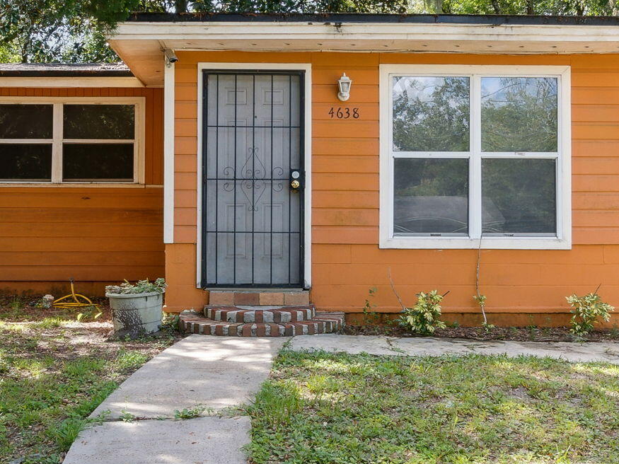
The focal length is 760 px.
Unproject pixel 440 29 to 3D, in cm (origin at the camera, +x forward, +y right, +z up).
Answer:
(632, 104, 166)

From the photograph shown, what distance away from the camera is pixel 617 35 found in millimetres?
6508

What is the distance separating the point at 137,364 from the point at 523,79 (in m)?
4.15

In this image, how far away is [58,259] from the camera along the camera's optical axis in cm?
863

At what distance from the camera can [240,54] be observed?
6.56m

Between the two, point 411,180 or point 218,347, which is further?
point 411,180

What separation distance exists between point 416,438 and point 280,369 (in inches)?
54.9

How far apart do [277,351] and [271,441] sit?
6.42ft

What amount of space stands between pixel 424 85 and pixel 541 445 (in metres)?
3.73

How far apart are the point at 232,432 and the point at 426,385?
1478mm

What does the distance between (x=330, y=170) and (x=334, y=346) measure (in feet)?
5.33

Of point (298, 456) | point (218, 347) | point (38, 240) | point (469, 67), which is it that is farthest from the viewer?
point (38, 240)

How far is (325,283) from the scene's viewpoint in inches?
270

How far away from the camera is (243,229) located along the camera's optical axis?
22.5 feet

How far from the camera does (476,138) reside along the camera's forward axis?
272 inches

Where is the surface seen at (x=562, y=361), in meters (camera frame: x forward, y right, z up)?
(5.87, 1.74, -0.89)

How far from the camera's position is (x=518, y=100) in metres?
6.98

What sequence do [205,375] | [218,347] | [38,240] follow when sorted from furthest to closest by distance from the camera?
[38,240], [218,347], [205,375]

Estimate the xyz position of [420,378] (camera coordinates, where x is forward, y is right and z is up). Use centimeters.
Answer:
(499, 65, -89)

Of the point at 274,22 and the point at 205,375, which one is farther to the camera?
the point at 274,22

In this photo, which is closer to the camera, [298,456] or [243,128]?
[298,456]

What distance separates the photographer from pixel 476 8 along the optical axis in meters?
22.1

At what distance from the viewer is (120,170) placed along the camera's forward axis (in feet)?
28.7
